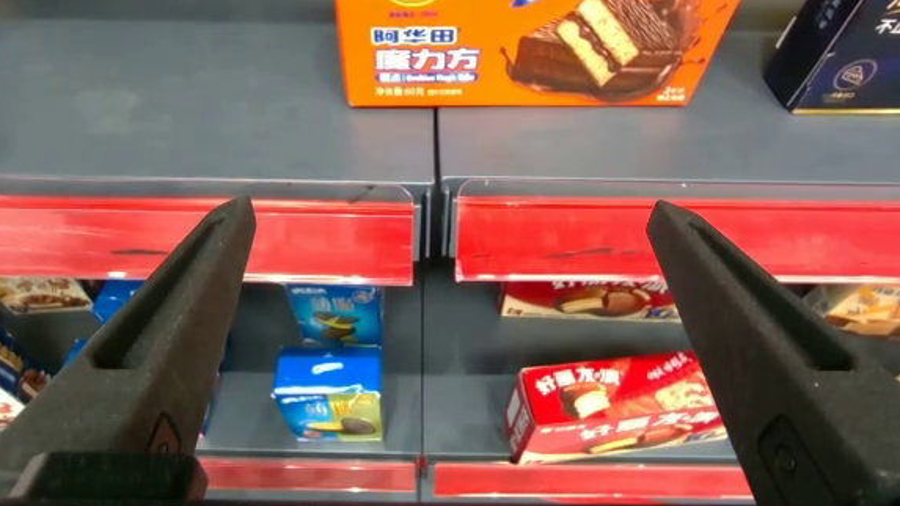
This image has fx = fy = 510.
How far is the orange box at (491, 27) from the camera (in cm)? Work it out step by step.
Physical span ≈ 17.9 cm
Endpoints: (340, 27), (724, 27)
Span in the image = 724 - 340 = 384 px
Distance = focal length * physical span / span in the image = 510 * 17.9 / 384 = 23.8 cm
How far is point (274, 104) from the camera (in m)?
0.272
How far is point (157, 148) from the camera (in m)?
0.250
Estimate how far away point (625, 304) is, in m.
0.637
